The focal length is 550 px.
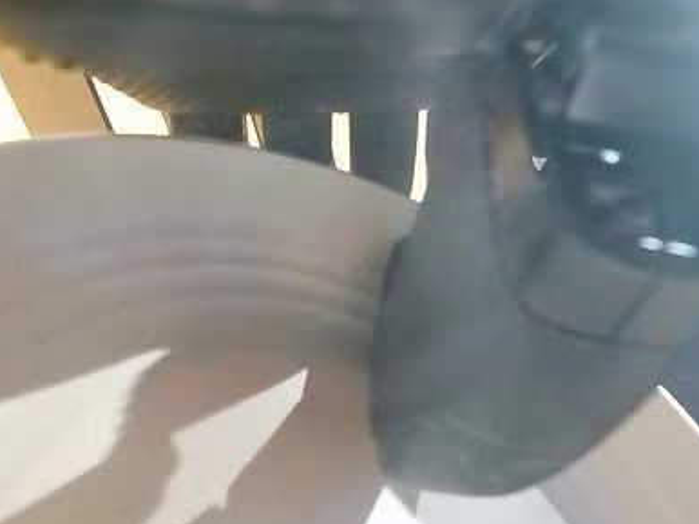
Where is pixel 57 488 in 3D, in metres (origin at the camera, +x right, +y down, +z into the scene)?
(-0.055, 0.043, 0.105)

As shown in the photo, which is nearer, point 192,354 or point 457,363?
point 457,363

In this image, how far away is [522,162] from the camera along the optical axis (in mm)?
65

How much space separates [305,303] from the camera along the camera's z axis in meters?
0.114

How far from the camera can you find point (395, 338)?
90mm

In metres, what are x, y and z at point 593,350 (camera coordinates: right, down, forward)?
(0.032, 0.012, 0.070)

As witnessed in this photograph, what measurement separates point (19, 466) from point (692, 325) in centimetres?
11.6

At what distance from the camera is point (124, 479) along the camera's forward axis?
0.107 m

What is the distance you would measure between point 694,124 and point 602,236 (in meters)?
0.017

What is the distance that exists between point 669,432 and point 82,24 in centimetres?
10.3

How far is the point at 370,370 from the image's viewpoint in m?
0.101

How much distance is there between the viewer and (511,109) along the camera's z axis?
66mm

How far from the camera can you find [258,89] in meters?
0.081

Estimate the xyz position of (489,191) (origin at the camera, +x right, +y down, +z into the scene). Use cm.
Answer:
(1.8, -0.9, 6.9)

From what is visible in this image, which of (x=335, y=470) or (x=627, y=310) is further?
(x=335, y=470)

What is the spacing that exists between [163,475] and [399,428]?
1.90 inches

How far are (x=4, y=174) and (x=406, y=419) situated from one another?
0.080 meters

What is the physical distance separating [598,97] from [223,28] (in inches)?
1.86

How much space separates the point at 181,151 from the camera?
0.096 metres

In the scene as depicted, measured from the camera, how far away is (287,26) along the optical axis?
70 mm
